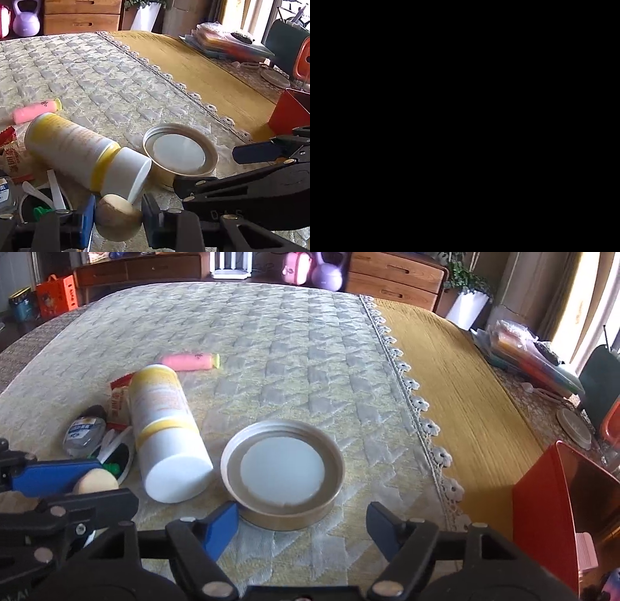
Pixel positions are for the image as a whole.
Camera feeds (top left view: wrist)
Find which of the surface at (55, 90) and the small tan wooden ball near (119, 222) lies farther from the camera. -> The more distant is the surface at (55, 90).
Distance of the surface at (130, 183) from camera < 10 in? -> Yes.
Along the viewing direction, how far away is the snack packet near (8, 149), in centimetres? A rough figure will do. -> Roughly 20 cm.
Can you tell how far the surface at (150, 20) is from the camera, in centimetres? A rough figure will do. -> The surface at (150, 20) sits about 175 cm away.
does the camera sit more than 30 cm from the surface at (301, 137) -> No.
